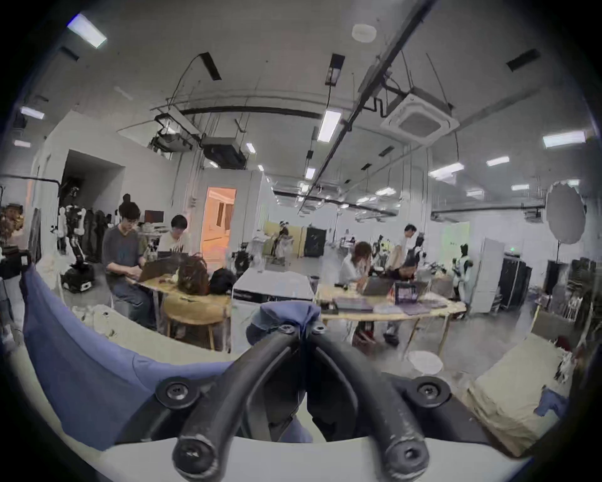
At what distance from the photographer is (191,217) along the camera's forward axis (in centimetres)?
543.0

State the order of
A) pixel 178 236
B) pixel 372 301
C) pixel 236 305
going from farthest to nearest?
pixel 178 236
pixel 372 301
pixel 236 305

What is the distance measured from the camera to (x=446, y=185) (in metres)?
5.306

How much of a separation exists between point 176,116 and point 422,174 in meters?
7.699

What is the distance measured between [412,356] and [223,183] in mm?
6555

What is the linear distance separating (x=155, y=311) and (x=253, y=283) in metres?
1.162

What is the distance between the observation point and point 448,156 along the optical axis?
458.9 cm

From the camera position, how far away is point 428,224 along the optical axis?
5.436m

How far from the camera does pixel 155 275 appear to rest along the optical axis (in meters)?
1.136

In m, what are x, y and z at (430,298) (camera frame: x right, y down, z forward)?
(1.511, 0.667, 1.655)

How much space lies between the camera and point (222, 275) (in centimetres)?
128.2

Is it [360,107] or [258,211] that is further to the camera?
[258,211]

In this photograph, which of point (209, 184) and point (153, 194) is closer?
point (153, 194)

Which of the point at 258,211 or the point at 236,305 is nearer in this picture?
the point at 236,305

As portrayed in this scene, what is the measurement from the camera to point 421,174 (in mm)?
5329

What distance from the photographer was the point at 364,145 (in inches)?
252.79

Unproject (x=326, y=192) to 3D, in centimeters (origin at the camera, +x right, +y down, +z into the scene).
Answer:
(119.9, -224.2, 800.9)

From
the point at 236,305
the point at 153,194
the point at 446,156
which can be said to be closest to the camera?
the point at 236,305

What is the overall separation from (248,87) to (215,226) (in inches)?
177.28

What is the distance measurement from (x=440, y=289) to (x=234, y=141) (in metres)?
6.342

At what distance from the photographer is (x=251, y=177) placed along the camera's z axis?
5865mm

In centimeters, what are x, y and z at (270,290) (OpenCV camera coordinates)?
(-21.9, 35.5, 123.8)

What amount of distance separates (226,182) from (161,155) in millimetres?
2549
